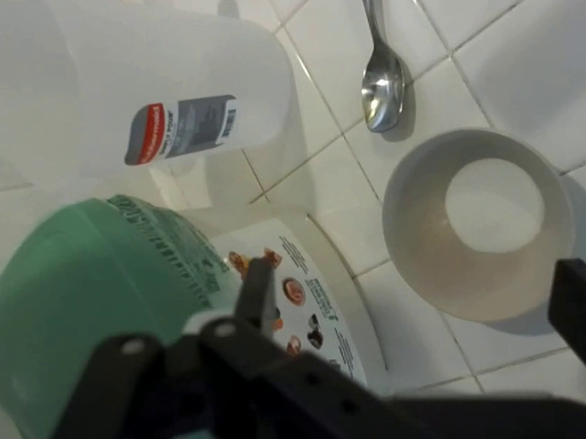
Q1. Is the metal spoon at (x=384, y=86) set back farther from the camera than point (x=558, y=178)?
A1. Yep

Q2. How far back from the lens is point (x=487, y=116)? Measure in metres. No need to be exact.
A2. 0.36 metres

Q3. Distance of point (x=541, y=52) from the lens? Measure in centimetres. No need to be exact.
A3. 33 centimetres

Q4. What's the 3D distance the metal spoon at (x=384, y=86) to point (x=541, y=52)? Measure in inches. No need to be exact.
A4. 4 inches

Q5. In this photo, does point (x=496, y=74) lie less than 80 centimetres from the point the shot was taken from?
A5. Yep

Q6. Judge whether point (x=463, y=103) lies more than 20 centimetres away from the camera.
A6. Yep

